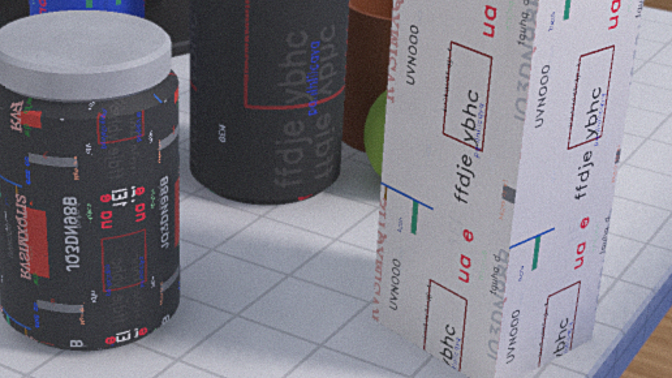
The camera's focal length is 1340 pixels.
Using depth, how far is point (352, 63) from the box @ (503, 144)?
Approximately 26.1 centimetres
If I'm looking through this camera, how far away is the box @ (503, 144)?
Approximately 53.0 centimetres
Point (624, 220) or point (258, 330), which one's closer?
Point (258, 330)
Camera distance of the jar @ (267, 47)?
Approximately 67.9 centimetres
